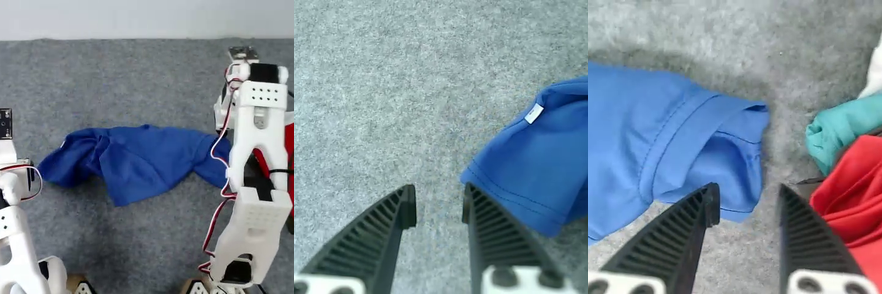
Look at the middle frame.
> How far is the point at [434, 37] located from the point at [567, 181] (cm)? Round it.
~15 cm.
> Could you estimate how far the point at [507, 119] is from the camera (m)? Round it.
~0.21 m.
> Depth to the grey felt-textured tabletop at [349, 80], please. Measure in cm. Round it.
~24 cm.
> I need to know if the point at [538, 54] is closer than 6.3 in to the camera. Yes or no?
No.
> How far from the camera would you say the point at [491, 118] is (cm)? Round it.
~22 cm.
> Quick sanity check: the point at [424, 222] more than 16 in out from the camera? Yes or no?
No.
